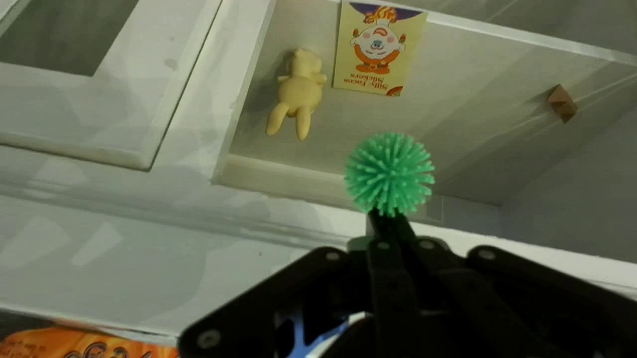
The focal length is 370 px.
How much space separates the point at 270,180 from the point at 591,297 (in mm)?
700

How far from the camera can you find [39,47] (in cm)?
31.4

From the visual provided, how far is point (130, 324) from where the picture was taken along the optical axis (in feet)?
0.655

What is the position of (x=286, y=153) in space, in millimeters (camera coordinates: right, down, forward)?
(-72, -58, 754)

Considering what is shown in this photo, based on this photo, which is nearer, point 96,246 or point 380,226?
point 380,226

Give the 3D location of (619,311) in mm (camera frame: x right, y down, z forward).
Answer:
(76, 33, 94)

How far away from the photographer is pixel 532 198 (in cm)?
67.3

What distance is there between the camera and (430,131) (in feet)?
2.025

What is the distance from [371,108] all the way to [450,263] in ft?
1.637

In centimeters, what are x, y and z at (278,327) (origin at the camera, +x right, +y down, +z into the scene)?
(-1.1, 3.8, 9.5)

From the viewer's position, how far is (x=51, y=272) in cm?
20.8

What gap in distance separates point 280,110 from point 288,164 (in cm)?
33.3

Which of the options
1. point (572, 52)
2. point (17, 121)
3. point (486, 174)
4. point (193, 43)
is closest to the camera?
point (17, 121)

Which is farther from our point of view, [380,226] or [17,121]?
[17,121]

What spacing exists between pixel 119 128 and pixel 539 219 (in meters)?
0.659

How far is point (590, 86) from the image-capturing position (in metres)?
0.491

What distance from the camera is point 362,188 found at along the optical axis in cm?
15.5

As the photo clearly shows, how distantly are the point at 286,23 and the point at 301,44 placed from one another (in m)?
0.035

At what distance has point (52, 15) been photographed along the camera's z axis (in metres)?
0.339

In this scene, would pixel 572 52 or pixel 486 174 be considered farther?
pixel 486 174

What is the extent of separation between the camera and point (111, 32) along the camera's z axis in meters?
0.323

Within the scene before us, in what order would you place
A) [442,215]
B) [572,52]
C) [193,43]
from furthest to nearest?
[442,215]
[572,52]
[193,43]

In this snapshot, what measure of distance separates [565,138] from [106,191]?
629mm
